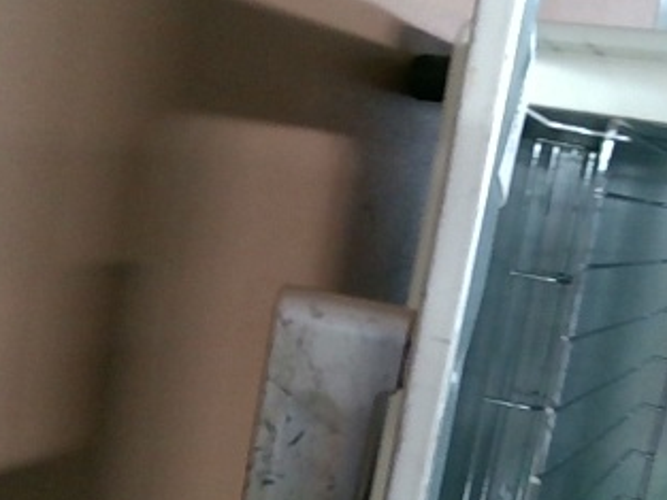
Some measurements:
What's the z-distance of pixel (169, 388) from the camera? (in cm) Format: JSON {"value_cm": 23.9}
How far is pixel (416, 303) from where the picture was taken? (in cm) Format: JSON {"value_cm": 15.7}
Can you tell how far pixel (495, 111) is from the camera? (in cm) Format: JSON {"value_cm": 14.0}
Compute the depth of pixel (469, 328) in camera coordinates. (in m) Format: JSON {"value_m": 0.145}
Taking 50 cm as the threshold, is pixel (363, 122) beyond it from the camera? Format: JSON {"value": false}
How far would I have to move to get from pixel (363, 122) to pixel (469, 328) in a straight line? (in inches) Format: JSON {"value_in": 6.6}
